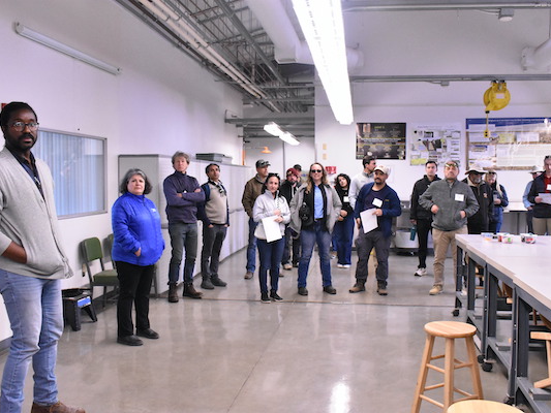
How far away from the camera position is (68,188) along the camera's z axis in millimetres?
5010

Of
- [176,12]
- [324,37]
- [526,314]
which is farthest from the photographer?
[176,12]

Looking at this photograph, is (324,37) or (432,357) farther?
(324,37)

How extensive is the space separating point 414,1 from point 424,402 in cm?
443

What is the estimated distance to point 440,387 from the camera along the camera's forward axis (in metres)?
3.14

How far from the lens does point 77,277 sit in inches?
202

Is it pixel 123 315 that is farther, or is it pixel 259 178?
pixel 259 178

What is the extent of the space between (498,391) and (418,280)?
353 cm

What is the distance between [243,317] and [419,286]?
8.25ft

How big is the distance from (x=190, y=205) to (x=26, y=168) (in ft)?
9.83

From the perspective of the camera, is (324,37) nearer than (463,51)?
Yes

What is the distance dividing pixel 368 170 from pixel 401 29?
3.66 metres

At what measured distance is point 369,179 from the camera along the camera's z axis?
724 centimetres

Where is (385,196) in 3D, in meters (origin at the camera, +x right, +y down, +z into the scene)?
(1.26, -0.11, 5.83)

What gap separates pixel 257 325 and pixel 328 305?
3.38 ft

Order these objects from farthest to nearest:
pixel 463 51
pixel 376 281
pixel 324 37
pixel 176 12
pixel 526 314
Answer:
pixel 463 51
pixel 376 281
pixel 176 12
pixel 324 37
pixel 526 314

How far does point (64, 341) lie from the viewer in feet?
14.0

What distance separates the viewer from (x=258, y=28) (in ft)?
29.3

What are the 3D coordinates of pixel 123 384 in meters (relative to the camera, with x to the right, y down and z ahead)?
(-1.01, 1.18, 3.37)

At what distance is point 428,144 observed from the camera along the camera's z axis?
30.3 feet

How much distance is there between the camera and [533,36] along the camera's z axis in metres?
8.81

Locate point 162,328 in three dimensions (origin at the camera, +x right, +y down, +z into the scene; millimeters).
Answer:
(-1018, 1107, 4605)

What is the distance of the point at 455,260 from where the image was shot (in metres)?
5.86
